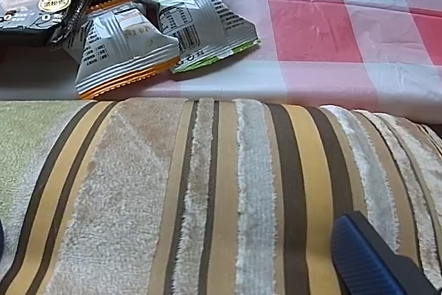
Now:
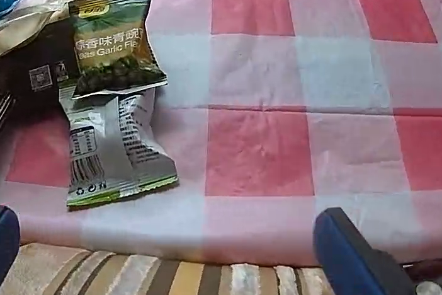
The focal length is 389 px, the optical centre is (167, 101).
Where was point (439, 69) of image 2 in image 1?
out of view
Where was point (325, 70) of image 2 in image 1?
out of view
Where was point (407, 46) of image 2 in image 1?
out of view
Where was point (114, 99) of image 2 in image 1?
out of view
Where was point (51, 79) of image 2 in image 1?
out of view
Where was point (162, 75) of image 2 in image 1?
out of view
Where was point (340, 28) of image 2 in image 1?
out of view
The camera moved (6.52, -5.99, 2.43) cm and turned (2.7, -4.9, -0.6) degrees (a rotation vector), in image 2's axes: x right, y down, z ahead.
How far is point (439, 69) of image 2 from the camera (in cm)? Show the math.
Match in image 1: out of view, so can't triangulate
Depth by eye: about 21.6 cm
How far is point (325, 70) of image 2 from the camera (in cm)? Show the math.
Match in image 1: out of view, so can't triangulate
Depth by eye: about 22.6 cm
